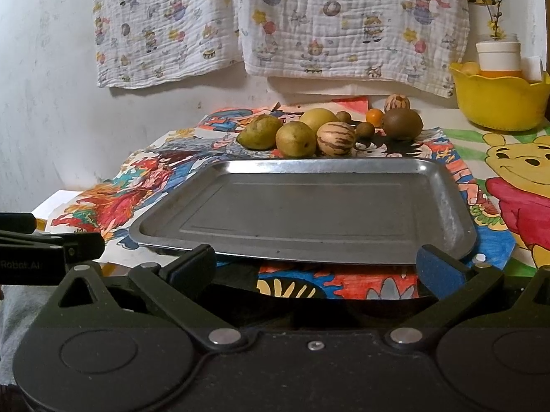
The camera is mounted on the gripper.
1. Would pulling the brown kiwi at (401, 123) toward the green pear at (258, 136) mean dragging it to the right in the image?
no
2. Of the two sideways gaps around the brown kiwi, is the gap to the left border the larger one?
yes
